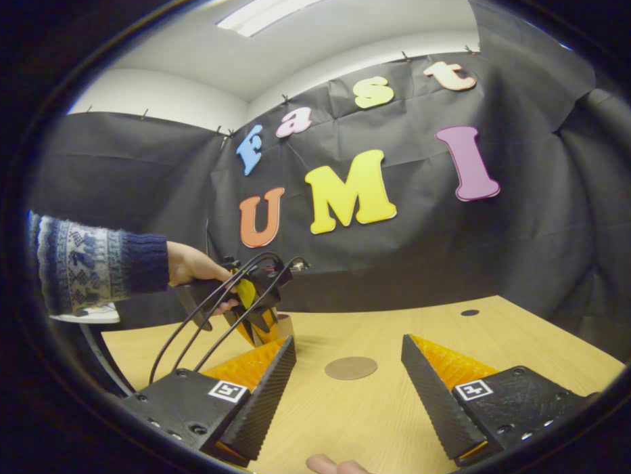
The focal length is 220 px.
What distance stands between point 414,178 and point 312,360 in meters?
0.669

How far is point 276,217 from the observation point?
1.006m

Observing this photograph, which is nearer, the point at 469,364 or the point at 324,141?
the point at 469,364

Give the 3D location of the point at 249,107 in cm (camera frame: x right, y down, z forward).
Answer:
(-79.8, -159.3, 189.7)

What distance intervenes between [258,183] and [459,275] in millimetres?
1061

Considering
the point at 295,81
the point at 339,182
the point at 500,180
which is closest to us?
the point at 500,180

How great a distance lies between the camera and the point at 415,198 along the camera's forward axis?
0.637m

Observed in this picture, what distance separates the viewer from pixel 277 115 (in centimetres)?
112.9

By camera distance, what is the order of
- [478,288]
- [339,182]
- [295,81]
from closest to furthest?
1. [478,288]
2. [339,182]
3. [295,81]

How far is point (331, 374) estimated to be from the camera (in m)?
0.319

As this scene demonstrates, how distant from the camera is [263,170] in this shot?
44.04 inches

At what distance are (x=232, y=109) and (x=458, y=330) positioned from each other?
8.348 ft

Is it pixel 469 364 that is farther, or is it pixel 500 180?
pixel 500 180

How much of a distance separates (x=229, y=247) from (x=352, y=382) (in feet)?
3.483

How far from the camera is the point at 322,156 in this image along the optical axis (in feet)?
2.918

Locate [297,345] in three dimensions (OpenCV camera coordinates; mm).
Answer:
(-58, 316, 498)

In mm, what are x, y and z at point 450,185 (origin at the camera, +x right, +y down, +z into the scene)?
(413, -186, 563)

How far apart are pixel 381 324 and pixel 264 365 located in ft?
1.847

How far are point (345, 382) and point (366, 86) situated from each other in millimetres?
1243

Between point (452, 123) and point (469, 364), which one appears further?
point (452, 123)

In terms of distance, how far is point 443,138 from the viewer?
55.0cm

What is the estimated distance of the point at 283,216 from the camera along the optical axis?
98.4 centimetres

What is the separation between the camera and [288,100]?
1.103m
